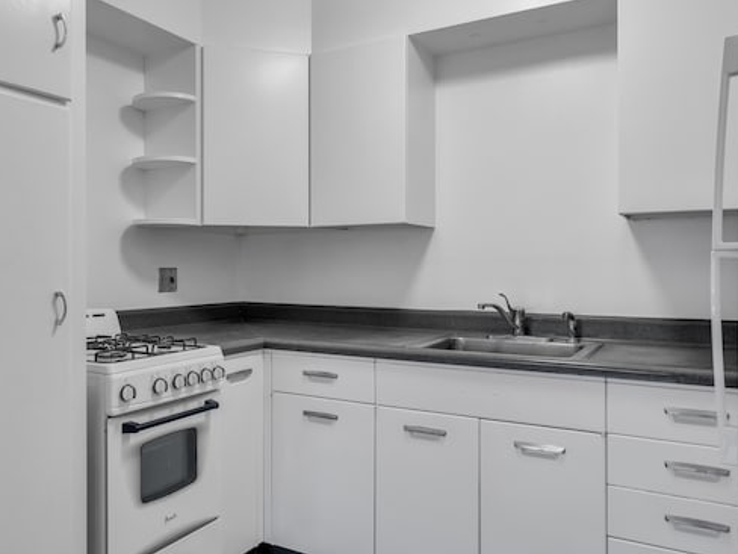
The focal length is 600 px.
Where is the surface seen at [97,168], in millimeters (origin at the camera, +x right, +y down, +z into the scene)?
(-1173, -467, 2534)

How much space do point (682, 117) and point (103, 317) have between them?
226 cm

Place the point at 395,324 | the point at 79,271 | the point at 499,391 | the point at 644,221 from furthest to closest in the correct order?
the point at 395,324 > the point at 644,221 > the point at 499,391 > the point at 79,271

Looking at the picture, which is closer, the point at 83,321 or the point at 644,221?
the point at 83,321

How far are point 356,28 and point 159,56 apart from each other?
928 millimetres

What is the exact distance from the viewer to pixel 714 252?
1063mm

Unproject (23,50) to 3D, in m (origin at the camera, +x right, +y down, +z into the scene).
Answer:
(-0.91, -0.59, 1.52)

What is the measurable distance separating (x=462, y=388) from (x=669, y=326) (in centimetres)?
90

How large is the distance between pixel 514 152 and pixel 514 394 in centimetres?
115

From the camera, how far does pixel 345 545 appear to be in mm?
2333

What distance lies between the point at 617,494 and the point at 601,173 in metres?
1.26

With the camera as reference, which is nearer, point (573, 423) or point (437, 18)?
point (573, 423)

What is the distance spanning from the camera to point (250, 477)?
2421 millimetres

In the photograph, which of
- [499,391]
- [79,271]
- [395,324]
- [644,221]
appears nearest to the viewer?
[79,271]

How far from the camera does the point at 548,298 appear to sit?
103 inches

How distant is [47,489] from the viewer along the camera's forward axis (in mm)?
1620

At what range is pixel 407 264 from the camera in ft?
9.57

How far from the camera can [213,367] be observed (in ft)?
6.95

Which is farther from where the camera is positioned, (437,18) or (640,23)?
(437,18)

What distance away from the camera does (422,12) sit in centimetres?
258

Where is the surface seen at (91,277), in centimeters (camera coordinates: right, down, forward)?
(-119, 0, 251)

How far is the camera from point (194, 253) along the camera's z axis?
3048 millimetres

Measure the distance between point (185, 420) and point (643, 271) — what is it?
1.82 meters
